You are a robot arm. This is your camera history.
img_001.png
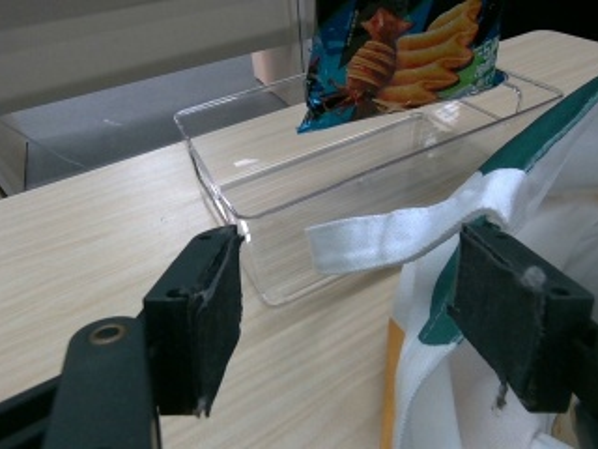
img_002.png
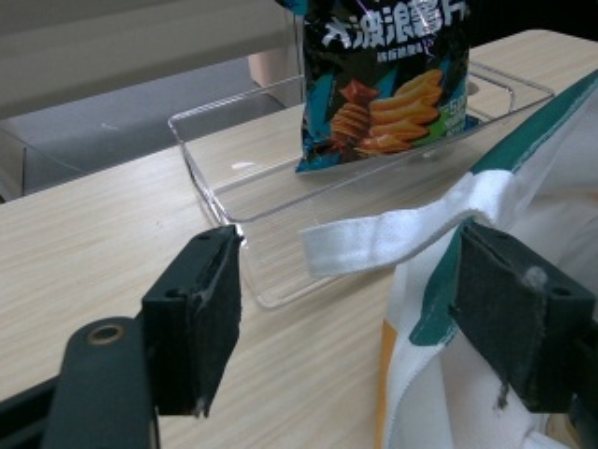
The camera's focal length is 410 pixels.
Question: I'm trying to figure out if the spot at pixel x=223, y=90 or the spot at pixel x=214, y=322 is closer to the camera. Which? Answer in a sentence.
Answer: The spot at pixel x=214, y=322 is nearer.

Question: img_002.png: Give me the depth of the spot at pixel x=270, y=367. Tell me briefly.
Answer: Roughly 24.1 centimeters.

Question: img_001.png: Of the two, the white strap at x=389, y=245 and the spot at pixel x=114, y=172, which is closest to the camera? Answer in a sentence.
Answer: The white strap at x=389, y=245 is the nearer one.

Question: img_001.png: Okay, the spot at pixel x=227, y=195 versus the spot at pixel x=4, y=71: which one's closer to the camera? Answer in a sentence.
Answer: That's the spot at pixel x=227, y=195.

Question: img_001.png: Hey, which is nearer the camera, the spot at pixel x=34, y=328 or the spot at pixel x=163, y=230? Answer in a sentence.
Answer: The spot at pixel x=34, y=328 is nearer the lens.

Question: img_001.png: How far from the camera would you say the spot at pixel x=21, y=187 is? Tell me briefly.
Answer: Depth: 153.2 centimeters.

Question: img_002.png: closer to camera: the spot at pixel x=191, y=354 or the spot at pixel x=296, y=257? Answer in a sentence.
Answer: That would be the spot at pixel x=191, y=354.

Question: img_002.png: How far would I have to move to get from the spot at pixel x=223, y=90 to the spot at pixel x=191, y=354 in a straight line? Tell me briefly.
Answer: Just about 218.7 centimeters.

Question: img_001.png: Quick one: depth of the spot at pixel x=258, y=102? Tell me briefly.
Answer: 35.4 centimeters.

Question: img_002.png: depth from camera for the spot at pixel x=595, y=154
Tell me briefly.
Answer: Close to 21.9 centimeters.

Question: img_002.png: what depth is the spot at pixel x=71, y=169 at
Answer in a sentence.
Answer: I'd estimate 166.7 centimeters.

